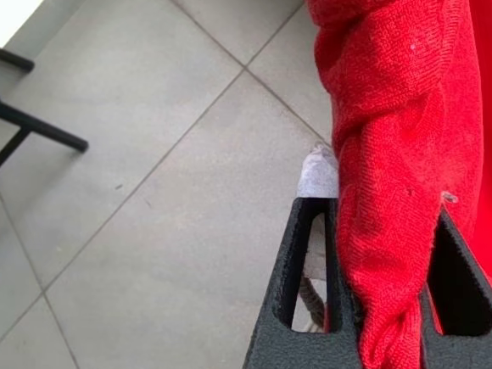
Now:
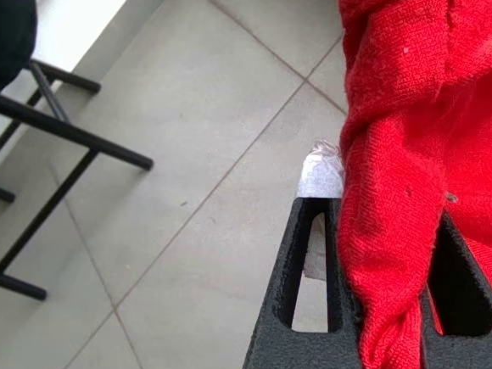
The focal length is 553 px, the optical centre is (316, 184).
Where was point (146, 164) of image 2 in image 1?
[80, 146]
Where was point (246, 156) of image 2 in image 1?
[183, 141]
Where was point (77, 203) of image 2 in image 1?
[6, 183]
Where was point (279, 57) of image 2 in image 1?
[220, 43]
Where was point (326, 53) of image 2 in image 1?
[266, 41]
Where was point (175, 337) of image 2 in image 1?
[106, 320]
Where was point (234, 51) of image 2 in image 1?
[175, 35]
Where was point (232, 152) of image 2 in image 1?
[170, 136]
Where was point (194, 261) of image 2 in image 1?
[128, 244]
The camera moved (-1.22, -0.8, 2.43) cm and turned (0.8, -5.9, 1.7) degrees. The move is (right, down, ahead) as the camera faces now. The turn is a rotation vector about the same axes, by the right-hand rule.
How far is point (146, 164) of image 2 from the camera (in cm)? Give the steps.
In image 1: (80, 146)
Lens distortion: small
Corrected for the turn = (80, 146) rotated by (-0.8, 5.9, -1.7) degrees = (144, 161)
Parallax in y = 161 - 164 = -3 px, too small to triangulate
Depth by eye ≈ 124.0 cm
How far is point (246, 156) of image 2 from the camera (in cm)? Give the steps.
In image 1: (183, 141)
Lens distortion: small
Corrected for the turn = (183, 141) rotated by (-0.8, 5.9, -1.7) degrees = (241, 153)
Parallax in x = 241 - 246 = -5 px, too small to triangulate
Depth by eye ≈ 109.2 cm
